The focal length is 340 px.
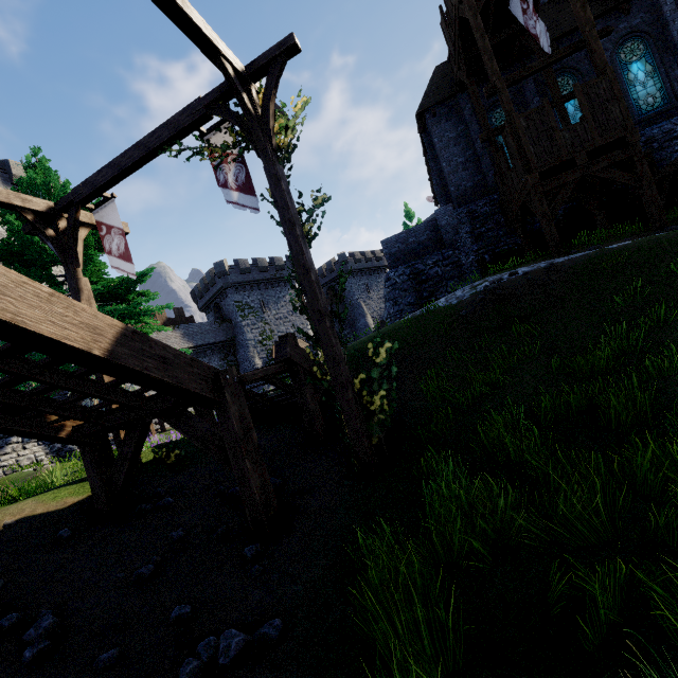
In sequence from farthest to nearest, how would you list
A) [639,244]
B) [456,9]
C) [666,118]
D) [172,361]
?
[666,118], [456,9], [639,244], [172,361]

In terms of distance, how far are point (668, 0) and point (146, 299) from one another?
84.4ft

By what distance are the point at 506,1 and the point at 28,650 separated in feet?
75.3

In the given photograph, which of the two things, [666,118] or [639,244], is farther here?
[666,118]

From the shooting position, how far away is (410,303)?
1838cm

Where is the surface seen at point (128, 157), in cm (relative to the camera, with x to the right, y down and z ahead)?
(-452, -390, 728)

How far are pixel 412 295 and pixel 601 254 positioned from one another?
32.7 ft

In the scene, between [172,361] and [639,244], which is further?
[639,244]

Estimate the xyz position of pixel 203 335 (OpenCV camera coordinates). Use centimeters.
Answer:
(-1531, -42, 3844)

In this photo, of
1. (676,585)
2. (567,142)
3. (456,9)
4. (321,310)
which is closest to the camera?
(676,585)

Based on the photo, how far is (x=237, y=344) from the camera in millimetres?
40906

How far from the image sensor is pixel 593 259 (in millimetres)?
8977

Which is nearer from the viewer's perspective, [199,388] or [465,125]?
[199,388]

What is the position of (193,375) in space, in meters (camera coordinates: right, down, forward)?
(-2.02, 0.51, 4.70)

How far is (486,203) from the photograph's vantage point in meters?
18.3

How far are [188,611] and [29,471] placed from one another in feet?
69.5

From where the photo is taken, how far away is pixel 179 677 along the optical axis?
115 inches

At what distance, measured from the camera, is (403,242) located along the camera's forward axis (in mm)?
19719

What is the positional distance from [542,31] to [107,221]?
17533 mm

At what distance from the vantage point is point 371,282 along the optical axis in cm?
5650

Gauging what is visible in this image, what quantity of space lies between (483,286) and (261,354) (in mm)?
33907

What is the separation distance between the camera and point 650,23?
1603 cm

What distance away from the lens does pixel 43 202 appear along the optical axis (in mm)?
7953
